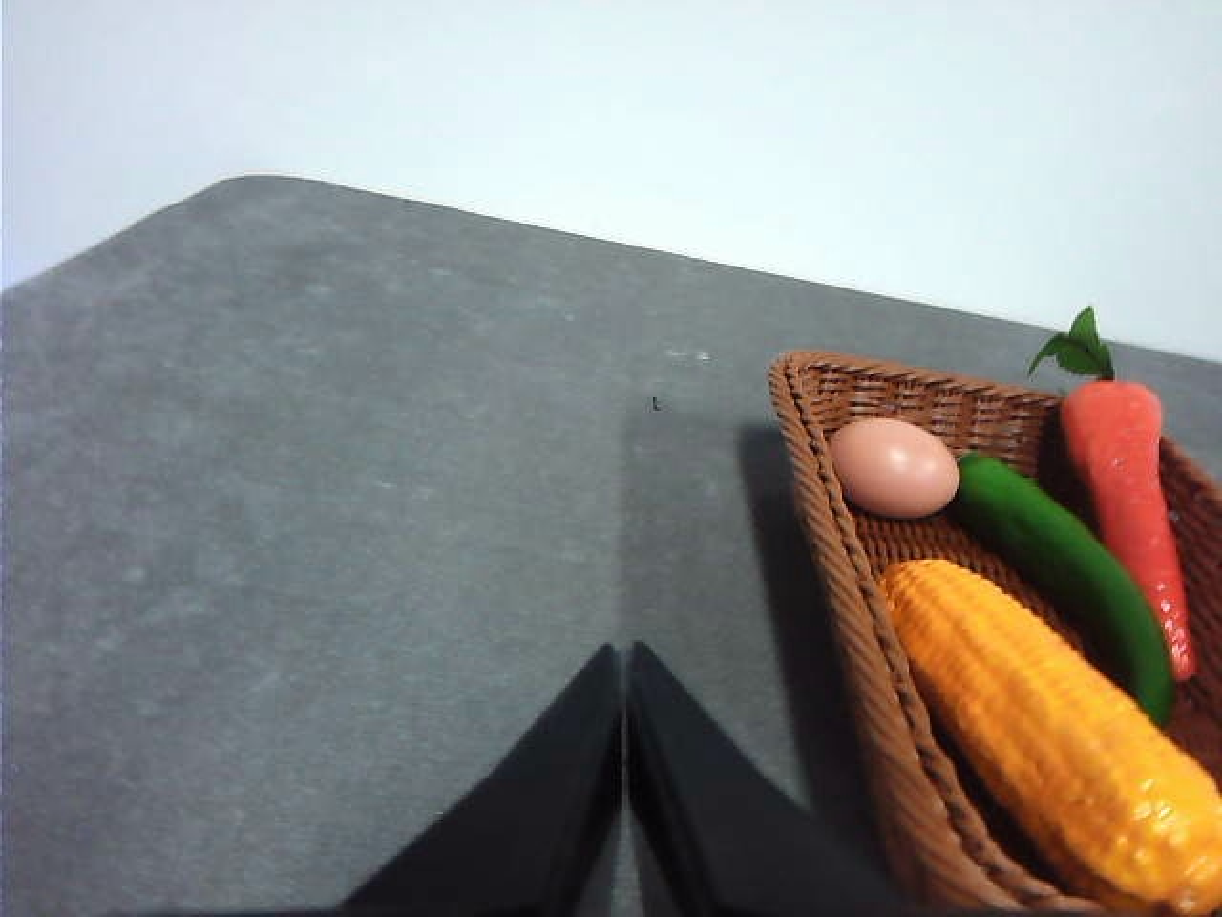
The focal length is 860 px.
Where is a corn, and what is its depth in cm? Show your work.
Location: (1060, 725)
Edge pixels: (993, 800), (1109, 681)
Span in the image = sqrt((1109 - 993)^2 + (800 - 681)^2) = 166 px
Physical span ≈ 4.8 cm
Distance from the camera = focal length * physical span / span in the image = 860 * 4.8 / 166 = 24.9 cm
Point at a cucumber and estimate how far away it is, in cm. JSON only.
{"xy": [1060, 562], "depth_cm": 35.8}
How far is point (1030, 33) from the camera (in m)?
0.65
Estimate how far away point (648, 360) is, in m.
0.54
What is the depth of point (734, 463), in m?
0.45
